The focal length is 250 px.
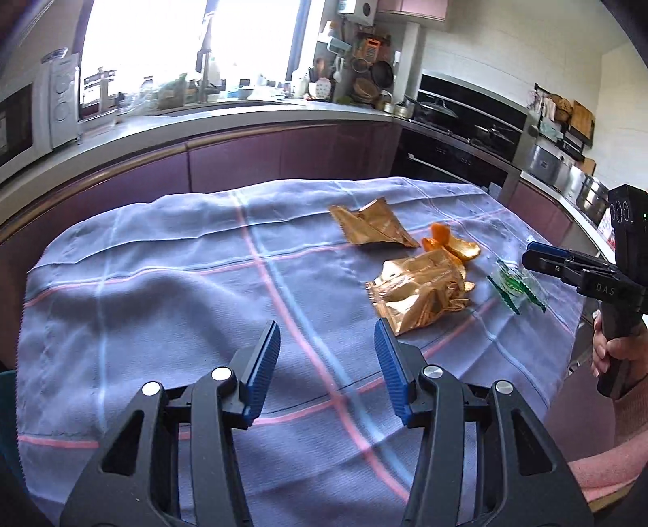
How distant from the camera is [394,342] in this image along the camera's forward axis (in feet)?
0.315

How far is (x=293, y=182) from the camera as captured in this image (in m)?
0.356

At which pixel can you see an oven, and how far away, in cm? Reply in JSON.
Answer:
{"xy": [453, 149], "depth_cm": 129.8}

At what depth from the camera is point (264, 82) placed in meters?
1.061

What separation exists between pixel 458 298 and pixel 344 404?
5.87 inches

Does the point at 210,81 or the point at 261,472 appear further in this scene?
the point at 210,81

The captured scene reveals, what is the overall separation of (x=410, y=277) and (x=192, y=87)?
110.2cm

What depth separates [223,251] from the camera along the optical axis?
0.231 meters

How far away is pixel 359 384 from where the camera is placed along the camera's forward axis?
15.0 cm

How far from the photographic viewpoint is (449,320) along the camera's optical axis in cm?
21.2

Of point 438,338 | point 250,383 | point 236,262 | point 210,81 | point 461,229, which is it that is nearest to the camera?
point 250,383

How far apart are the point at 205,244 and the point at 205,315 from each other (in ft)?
0.311

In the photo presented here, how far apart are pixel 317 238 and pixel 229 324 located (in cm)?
14.3

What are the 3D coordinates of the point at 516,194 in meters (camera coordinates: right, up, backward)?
(1.165, 0.418, -1.173)

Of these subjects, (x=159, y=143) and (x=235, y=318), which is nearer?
(x=235, y=318)

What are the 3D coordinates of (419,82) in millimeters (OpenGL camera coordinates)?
(727, 1416, -1502)

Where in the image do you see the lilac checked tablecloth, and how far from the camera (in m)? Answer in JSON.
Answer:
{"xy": [162, 308], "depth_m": 0.162}

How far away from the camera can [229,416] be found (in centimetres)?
6.1

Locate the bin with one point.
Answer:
(6, 425)

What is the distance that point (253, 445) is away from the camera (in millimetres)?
106
